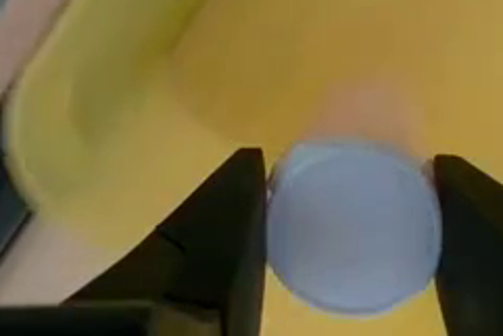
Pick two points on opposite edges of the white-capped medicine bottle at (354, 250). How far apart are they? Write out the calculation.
Physical span ~ 2.5 cm
Edge pixels: (354, 140), (354, 316)
Span in pixels = 316 - 140 = 176 px
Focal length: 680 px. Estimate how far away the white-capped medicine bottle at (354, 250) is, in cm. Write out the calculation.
Depth = focal length * physical span / span in pixels = 680 * 2.5 / 176 = 9.7 cm
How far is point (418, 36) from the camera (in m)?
0.17
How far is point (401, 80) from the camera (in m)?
0.17
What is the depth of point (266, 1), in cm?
17.0
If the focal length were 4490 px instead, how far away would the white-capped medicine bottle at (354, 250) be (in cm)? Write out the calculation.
Depth = focal length * physical span / span in pixels = 4490 * 2.5 / 176 = 63.8 cm
